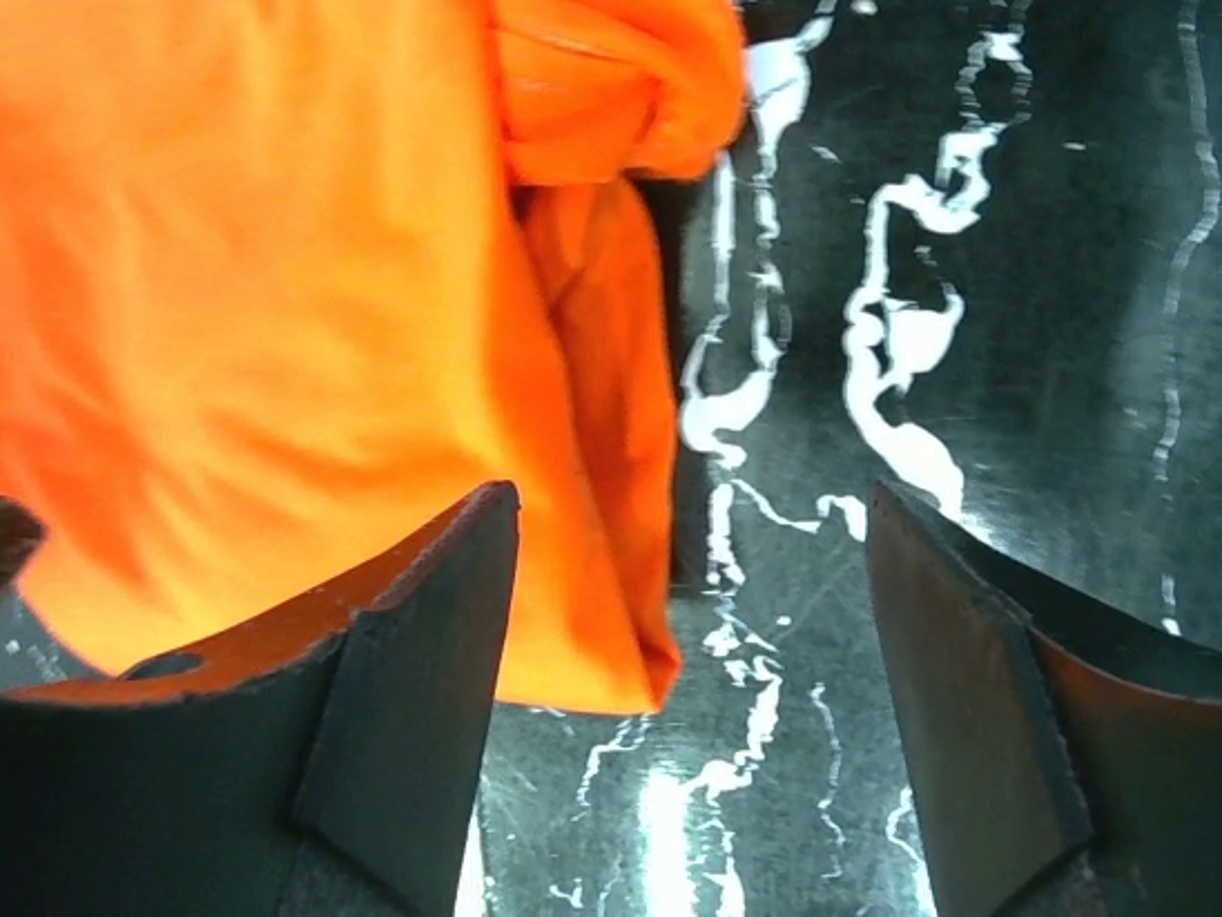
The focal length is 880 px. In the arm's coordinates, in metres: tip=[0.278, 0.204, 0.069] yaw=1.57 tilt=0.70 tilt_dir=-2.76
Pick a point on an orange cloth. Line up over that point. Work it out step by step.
Orange cloth: at (273, 313)
Spot straight below the gripper: (763, 420)
Offset right in the picture ≈ -0.091 m
Offset up in the picture ≈ 0.028 m
Picture right, in the arm's axes = (cos(yaw), sin(yaw)) = (cos(1.57), sin(1.57)) = (0.001, 1.000)
Picture up, in the arm's axes = (-sin(yaw), cos(yaw)) = (-1.000, 0.001)
Move = offset right * picture right + offset up * picture up = -0.091 * (0.001, 1.000) + 0.028 * (-1.000, 0.001) = (-0.028, -0.091) m
New position = tip + move = (0.278, 0.204) + (-0.028, -0.091) = (0.250, 0.113) m
Distance to move = sqrt((-0.028)^2 + (-0.091)^2) = 0.095 m
Lined up before moving (within 0.02 m)? 0.095 >= 0.02, so no
